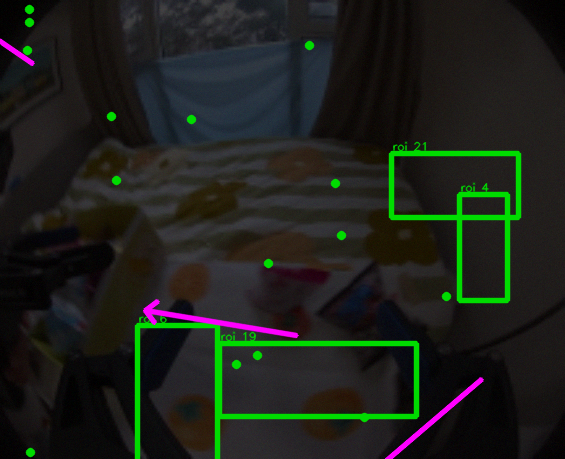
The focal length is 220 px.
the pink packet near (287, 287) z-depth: 11 inches.
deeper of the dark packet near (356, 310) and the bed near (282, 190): The bed.
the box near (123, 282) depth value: 10 inches.
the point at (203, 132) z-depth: 50 inches.
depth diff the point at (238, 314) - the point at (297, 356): 2 inches.
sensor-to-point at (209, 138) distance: 51 inches.
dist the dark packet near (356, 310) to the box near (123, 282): 13 inches.
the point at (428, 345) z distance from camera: 3 inches.
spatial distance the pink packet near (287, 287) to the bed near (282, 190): 22 inches.
